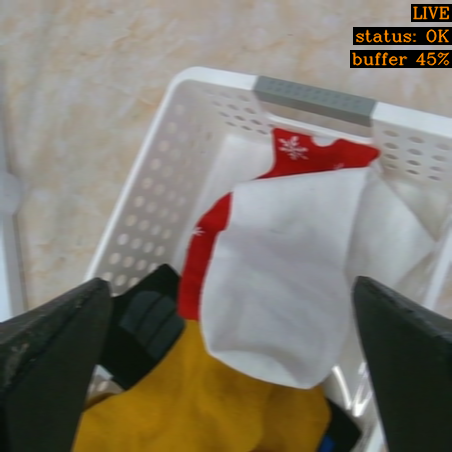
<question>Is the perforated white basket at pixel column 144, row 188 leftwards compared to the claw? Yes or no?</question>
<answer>yes</answer>
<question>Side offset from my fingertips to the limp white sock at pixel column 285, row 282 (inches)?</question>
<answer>1.1 inches to the right, more or less.</answer>
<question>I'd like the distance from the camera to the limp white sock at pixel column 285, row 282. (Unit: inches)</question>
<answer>9.1 inches or so.</answer>
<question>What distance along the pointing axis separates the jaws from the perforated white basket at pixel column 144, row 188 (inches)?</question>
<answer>5.3 inches or so.</answer>
